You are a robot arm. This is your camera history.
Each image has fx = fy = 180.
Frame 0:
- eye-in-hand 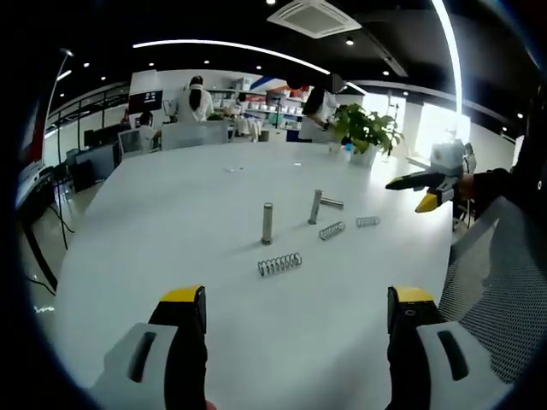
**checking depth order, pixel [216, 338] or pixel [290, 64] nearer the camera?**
Pixel [216, 338]

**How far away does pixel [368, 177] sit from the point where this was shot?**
Approx. 66.5 cm

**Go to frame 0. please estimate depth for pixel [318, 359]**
Approx. 11.0 cm

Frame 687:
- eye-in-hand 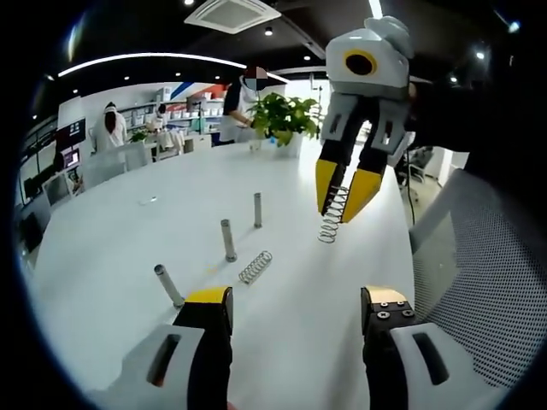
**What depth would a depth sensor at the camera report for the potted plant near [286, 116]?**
Approx. 75.0 cm

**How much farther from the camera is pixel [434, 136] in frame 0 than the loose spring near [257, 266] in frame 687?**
254.5 cm

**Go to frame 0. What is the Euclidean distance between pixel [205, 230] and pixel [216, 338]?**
Approx. 16.9 cm

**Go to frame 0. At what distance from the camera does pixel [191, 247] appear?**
Approx. 21.0 cm

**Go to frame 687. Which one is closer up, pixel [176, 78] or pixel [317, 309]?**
Pixel [317, 309]

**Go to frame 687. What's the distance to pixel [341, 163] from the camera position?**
Approx. 15.6 cm

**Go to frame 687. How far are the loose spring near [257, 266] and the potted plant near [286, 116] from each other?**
Approx. 73.1 cm

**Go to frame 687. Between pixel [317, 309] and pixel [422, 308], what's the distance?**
Approx. 14.7 cm

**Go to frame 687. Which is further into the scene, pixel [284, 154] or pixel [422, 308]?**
Pixel [284, 154]

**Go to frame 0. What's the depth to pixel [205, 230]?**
Approx. 24.9 cm

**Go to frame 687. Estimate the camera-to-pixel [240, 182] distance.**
Approx. 49.9 cm

